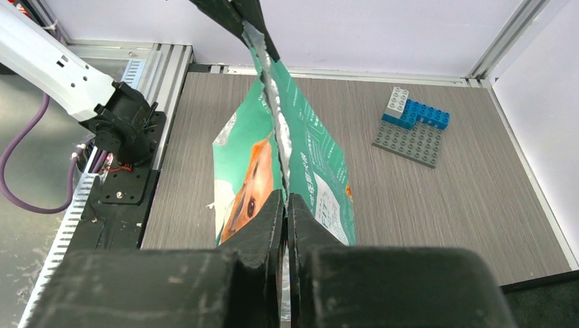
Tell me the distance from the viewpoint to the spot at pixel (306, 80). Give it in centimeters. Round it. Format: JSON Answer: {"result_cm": 68}
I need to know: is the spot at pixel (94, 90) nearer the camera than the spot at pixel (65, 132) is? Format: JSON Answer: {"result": true}
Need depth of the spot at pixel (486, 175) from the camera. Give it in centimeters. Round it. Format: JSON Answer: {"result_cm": 57}
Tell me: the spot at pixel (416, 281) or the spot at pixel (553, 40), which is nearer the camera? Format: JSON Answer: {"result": "spot at pixel (416, 281)"}
